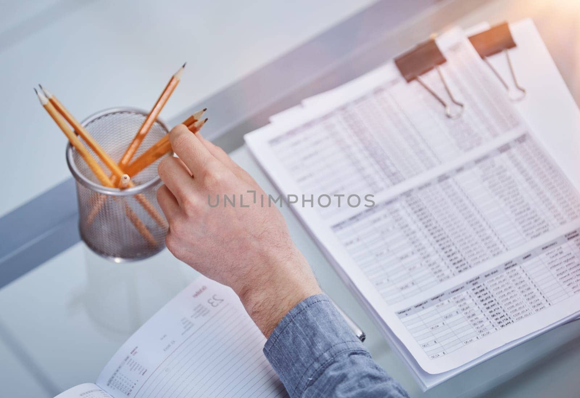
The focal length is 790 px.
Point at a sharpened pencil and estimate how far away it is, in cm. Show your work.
Position in the image: (91, 162)
Endpoints: (35, 88), (155, 245)
Apparent span = √((155 - 35)² + (245 - 88)²) = 198 px
Real span ≈ 12.4 cm
Depth = focal length × real span / apparent span = 790 × 12.4 / 198 = 49.5 cm
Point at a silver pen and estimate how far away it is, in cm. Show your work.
Position in the image: (351, 324)
Endpoints: (330, 299), (364, 339)
Apparent span = √((364 - 330)² + (339 - 299)²) = 52 px
Real span ≈ 3.6 cm
Depth = focal length × real span / apparent span = 790 × 3.6 / 52 = 54.7 cm
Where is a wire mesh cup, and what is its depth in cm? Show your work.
Position in the image: (118, 207)
Endpoints: (114, 108), (124, 260)
Apparent span = √((124 - 114)² + (260 - 108)²) = 152 px
Real span ≈ 10.4 cm
Depth = focal length × real span / apparent span = 790 × 10.4 / 152 = 54.1 cm
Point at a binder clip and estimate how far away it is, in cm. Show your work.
Position in the image: (424, 65)
Endpoints: (411, 49), (459, 116)
Apparent span = √((459 - 411)² + (116 - 49)²) = 82 px
Real span ≈ 6.5 cm
Depth = focal length × real span / apparent span = 790 × 6.5 / 82 = 62.6 cm
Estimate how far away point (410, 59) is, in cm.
62.7
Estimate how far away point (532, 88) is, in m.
0.627
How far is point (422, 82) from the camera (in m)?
0.623
